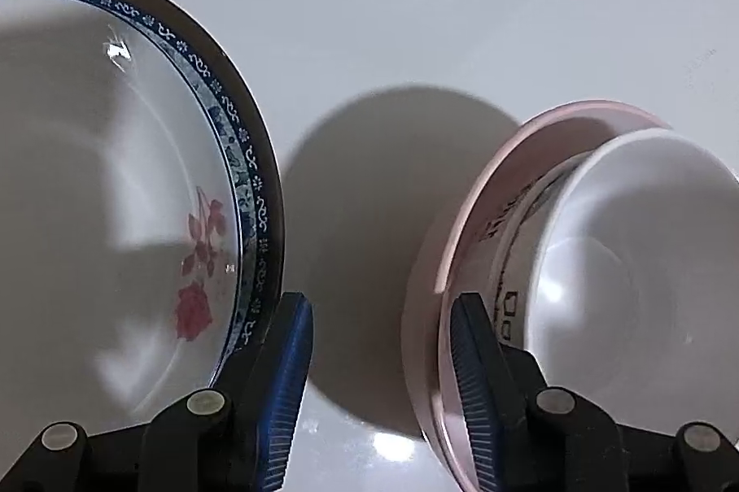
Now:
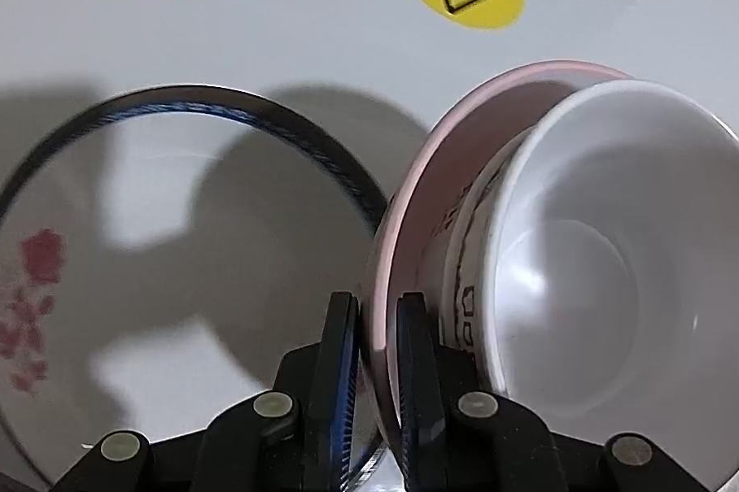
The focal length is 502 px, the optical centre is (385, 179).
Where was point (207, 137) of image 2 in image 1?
[42, 23]
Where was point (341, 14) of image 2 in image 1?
out of view
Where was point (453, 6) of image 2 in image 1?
out of view
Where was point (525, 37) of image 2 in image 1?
out of view
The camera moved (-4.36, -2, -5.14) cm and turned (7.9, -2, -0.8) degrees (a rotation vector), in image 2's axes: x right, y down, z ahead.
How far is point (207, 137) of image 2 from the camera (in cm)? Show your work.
In image 1: (42, 23)
Lens distortion: too large to triangulate
Depth ~ 21.1 cm
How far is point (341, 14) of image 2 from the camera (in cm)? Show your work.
In image 1: out of view, so can't triangulate
Depth ~ 29.2 cm
